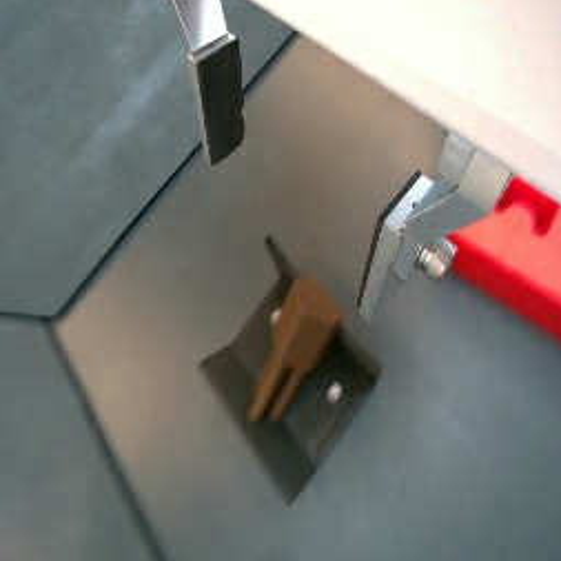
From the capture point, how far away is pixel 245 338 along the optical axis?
0.34 meters

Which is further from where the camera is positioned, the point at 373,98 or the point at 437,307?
the point at 373,98

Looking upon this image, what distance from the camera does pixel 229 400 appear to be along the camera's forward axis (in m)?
0.30

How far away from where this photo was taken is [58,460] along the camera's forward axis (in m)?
0.32

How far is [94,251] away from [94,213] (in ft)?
0.11

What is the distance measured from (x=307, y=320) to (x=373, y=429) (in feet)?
0.38

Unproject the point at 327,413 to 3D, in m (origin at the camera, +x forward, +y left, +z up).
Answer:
(0.309, -0.041, -0.089)

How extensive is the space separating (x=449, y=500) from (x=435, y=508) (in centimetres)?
1.2

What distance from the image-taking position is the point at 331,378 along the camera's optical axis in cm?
31.5

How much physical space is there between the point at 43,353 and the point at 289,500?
29.6 cm

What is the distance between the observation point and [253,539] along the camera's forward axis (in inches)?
11.91

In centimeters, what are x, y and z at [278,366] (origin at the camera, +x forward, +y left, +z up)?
(27.1, 0.2, -5.1)

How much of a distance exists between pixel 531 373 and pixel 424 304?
9.3 cm

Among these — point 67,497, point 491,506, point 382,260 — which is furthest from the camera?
point 67,497

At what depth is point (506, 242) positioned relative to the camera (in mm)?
272

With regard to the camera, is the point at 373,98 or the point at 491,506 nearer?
the point at 491,506

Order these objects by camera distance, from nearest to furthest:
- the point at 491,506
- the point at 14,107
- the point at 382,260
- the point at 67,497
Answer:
the point at 382,260 → the point at 491,506 → the point at 67,497 → the point at 14,107

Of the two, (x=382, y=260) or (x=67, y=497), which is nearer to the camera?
(x=382, y=260)

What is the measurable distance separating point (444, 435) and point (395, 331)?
7.6 centimetres

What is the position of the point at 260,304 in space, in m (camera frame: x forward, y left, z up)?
(0.345, 0.020, -0.018)

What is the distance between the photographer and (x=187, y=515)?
0.32 meters

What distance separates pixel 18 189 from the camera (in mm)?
360

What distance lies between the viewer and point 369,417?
1.010ft
